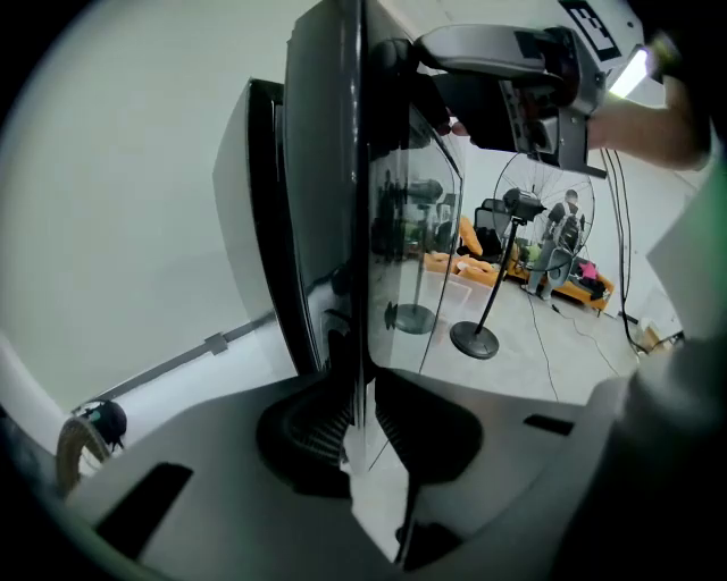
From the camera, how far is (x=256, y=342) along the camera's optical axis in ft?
2.34

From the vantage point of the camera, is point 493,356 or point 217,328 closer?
point 217,328

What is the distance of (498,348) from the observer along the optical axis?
106.4cm

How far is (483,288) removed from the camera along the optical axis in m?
1.47

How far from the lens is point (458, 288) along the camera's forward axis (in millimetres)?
1465

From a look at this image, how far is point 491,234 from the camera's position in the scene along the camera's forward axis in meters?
1.96

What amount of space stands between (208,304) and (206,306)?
0.043 ft

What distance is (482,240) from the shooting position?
204.4 centimetres

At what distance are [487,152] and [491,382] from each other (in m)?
3.01

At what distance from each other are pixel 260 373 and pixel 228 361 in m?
0.17

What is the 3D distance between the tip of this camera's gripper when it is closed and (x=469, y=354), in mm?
1301

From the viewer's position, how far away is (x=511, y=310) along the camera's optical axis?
1.51m

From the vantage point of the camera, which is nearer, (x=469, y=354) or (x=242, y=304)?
(x=242, y=304)

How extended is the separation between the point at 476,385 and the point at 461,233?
1.64 m

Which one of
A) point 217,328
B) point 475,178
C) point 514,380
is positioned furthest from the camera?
point 475,178

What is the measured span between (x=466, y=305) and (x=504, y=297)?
696 mm

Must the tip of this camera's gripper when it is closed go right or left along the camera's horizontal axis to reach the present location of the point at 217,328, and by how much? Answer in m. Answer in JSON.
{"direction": "left", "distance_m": 0.642}

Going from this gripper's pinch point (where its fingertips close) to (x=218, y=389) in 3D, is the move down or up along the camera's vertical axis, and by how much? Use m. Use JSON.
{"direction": "down", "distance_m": 0.345}

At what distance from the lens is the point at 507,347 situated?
1.10 m

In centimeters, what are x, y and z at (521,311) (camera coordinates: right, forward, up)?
(174.0, 148.8, -26.2)

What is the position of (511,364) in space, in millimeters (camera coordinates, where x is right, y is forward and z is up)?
(1076, 958, -564)

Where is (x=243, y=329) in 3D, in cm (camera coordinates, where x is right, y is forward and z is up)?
(-58.2, 71.6, -20.3)

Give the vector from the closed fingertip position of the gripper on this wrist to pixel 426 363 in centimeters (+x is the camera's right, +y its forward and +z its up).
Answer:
(40.6, 93.8, -45.3)

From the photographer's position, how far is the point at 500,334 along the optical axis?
1236 millimetres

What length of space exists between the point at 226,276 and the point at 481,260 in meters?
2.25

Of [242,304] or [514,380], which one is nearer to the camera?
[242,304]

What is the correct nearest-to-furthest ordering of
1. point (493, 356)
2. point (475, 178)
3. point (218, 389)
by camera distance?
point (218, 389)
point (493, 356)
point (475, 178)
